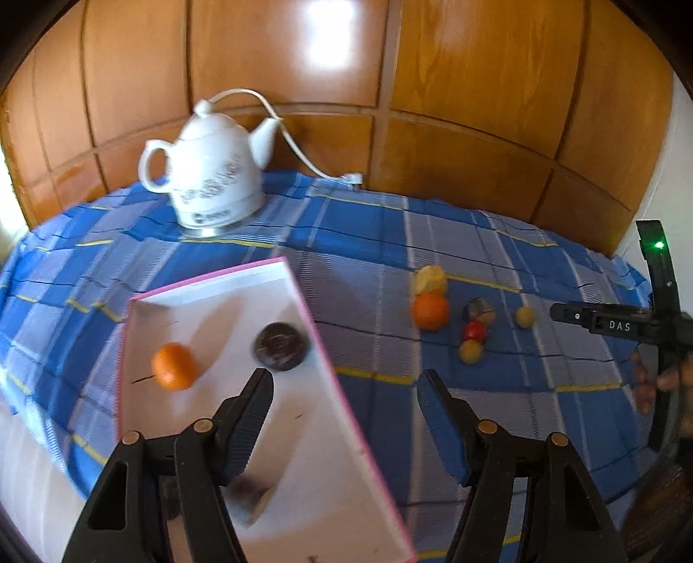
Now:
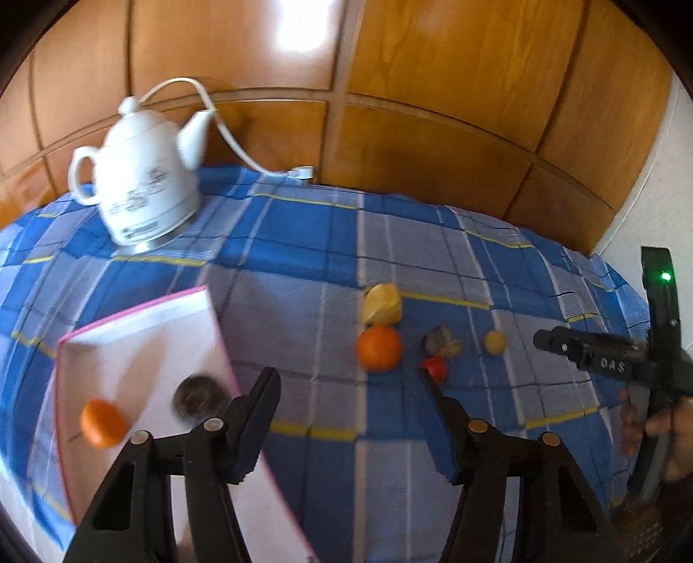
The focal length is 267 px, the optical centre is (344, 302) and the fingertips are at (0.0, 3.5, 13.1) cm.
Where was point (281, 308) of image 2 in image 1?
[346, 281]
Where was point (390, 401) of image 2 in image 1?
[440, 356]
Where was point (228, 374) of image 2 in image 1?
[307, 324]
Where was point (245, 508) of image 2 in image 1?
[310, 439]
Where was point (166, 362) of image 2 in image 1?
[243, 319]
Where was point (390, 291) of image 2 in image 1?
[436, 269]
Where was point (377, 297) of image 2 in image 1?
[425, 274]
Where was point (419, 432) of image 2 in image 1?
[466, 382]
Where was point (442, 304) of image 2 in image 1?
[479, 285]
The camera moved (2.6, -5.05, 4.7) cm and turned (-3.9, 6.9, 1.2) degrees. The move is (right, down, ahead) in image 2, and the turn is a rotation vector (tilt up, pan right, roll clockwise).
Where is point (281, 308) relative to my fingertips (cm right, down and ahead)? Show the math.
Same point in image 1: (346, 281)
Lens distortion: small
Without the rotation = (346, 281) rotated by (3.9, -6.9, -1.2) degrees = (313, 263)
Parallax in y = 263 - 308 = -45 px
Pixels from centre = 263 - 302 = -39 px
Depth = (focal length * move down - pixels from centre * move ahead) / parallax = (267 * (-5.05) - (-39) * 4.7) / (-45) = (-1348.35 - (-183.3)) / (-45) = -1165.05 / (-45) = 25.9 cm
Right of the camera = (x - centre x) * depth / focal length = (281 - 344) * 25.9 / 267 = -6.1 cm
Down from the camera = (y - centre y) * depth / focal length = (308 - 302) * 25.9 / 267 = 0.6 cm
Offset = (right, down, depth) - fingertips = (-6.1, 0.6, 25.9) - (0.0, 3.5, 13.1) = (-6.1, -2.9, 12.8) cm
Would the fingertips close on that exact spot? no
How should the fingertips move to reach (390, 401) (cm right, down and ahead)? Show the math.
Same point in image 1: (440, 356)
Lens distortion: small
Without the rotation = (440, 356) rotated by (3.9, -6.9, -1.2) degrees = (405, 334)
Parallax in y = 334 - 401 = -67 px
Pixels from centre = 334 - 302 = 32 px
Depth = (focal length * move down - pixels from centre * move ahead) / parallax = (267 * (-5.05) - 32 * 4.7) / (-67) = (-1348.35 - 150.4) / (-67) = -1498.75 / (-67) = 22.4 cm
Right of the camera ≈ 4.1 cm
Down from the camera ≈ 8.9 cm
Offset = (right, down, depth) - fingertips = (4.1, 8.9, 22.4) - (0.0, 3.5, 13.1) = (4.1, 5.4, 9.3) cm
Would the fingertips close on that exact spot? no
